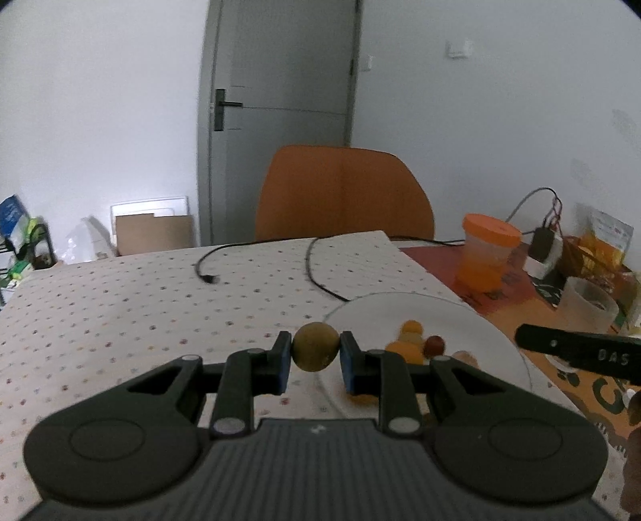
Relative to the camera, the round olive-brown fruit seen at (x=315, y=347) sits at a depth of 14 centimetres.
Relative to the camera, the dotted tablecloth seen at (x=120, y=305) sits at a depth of 31 centimetres.
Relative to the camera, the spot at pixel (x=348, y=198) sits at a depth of 76 centimetres.
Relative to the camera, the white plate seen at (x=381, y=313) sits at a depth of 31 centimetres.
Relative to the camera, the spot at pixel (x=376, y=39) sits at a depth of 124 centimetres.
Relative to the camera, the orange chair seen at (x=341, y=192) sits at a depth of 75 centimetres.
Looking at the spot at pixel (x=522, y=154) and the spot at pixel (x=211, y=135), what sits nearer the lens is the spot at pixel (x=522, y=154).
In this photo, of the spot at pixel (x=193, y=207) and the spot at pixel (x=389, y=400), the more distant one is the spot at pixel (x=193, y=207).
